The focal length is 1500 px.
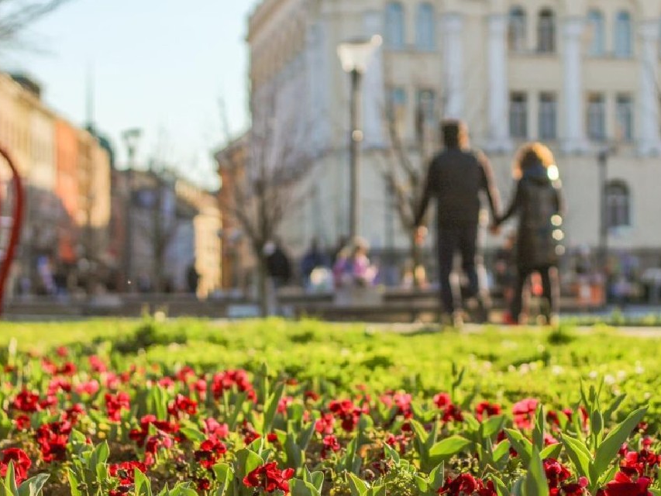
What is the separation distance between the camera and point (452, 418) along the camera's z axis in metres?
5.37

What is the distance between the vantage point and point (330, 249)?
5251 centimetres

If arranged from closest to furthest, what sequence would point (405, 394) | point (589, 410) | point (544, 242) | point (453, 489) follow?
point (453, 489)
point (589, 410)
point (405, 394)
point (544, 242)

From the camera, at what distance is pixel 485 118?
184 feet

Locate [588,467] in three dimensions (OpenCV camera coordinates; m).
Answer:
(0.68, 0.58, 3.96)

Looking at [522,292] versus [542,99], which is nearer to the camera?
[522,292]

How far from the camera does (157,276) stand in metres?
51.0

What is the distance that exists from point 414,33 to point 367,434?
171 ft

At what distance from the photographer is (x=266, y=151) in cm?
3161

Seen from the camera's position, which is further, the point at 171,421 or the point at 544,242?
the point at 544,242

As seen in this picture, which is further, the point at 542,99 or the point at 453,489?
the point at 542,99

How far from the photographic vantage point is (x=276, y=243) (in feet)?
127

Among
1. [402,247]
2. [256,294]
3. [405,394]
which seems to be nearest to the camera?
[405,394]

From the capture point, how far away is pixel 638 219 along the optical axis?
57.1 metres

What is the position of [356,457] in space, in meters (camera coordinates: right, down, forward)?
(0.08, 0.62, 4.45)

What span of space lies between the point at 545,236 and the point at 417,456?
363 inches

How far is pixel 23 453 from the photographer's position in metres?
4.20

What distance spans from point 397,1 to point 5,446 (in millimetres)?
52291

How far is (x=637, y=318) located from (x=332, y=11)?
135 feet

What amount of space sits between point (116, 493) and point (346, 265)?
2353cm

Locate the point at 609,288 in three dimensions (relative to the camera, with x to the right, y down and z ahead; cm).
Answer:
(855, 125, 4606)

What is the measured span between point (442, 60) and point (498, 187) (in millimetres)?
5818

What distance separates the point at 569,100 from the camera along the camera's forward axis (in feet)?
189
